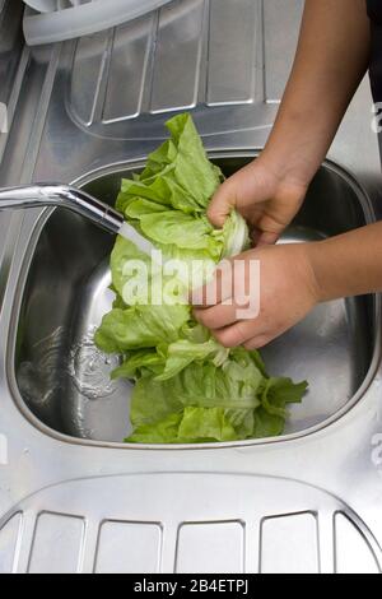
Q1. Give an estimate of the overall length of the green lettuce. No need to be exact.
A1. 310 mm

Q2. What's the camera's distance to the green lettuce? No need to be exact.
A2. 917 mm

